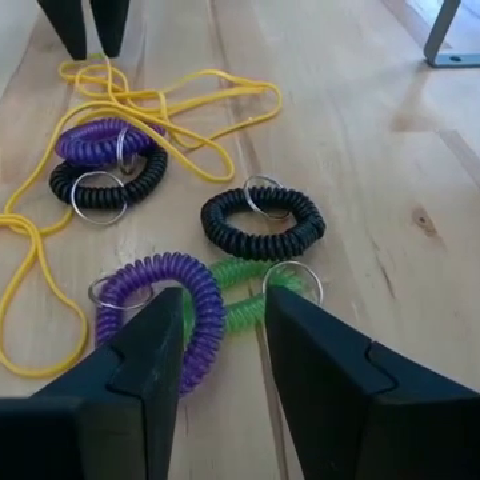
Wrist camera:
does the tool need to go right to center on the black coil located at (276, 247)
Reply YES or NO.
YES.
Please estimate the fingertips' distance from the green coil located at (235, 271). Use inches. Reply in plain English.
Looks like 2.4 inches.
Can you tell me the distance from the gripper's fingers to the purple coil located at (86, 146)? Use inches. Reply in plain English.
My estimate: 4.8 inches.
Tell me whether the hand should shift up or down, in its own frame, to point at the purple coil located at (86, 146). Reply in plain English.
You'd move up.
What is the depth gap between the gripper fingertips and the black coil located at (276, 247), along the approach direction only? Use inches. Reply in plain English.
2.5 inches.
